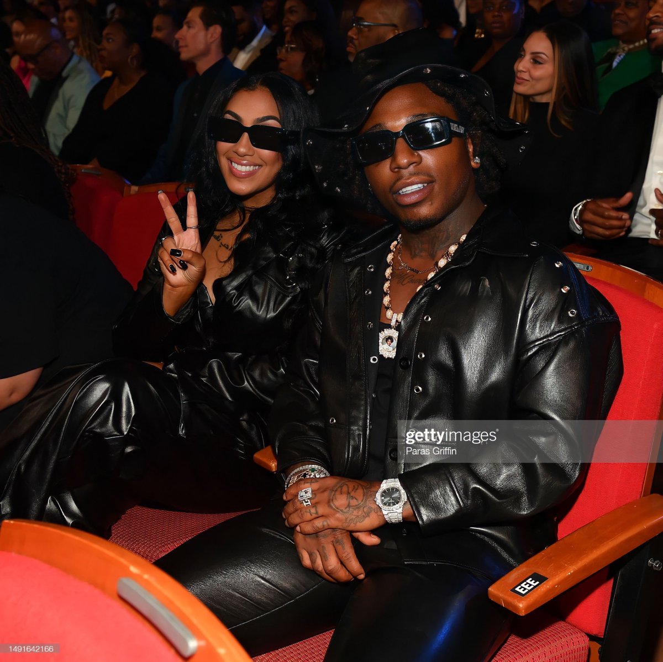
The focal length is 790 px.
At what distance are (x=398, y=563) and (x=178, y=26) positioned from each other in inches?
239

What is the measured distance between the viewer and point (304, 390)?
1903mm

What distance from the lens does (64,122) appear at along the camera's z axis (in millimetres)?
6344

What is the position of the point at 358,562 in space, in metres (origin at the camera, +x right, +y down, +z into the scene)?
(0.05, 0.45, 1.53)

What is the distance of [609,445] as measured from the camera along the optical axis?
166 centimetres

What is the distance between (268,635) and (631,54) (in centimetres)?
355

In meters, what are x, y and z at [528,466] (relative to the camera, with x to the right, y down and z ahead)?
(0.37, 0.25, 1.46)

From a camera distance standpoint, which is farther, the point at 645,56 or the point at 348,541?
the point at 645,56

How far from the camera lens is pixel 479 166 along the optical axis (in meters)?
1.81

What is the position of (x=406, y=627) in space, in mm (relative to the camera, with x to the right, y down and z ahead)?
(127, 501, 1327)

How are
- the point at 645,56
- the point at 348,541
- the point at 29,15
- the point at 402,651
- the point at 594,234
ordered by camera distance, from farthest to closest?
the point at 29,15, the point at 645,56, the point at 594,234, the point at 348,541, the point at 402,651

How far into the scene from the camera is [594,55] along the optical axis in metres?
4.38

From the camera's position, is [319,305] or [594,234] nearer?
[319,305]

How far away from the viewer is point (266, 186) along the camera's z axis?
91.7 inches

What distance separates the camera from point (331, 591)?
157 centimetres

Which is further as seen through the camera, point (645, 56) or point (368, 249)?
point (645, 56)

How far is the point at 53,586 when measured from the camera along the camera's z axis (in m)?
0.92

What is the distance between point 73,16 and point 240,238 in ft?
20.5

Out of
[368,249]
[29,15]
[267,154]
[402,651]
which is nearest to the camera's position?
[402,651]

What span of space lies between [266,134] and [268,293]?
456mm

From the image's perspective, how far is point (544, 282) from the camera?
60.2 inches

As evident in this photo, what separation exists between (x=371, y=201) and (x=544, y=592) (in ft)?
3.70

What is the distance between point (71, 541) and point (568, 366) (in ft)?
3.05
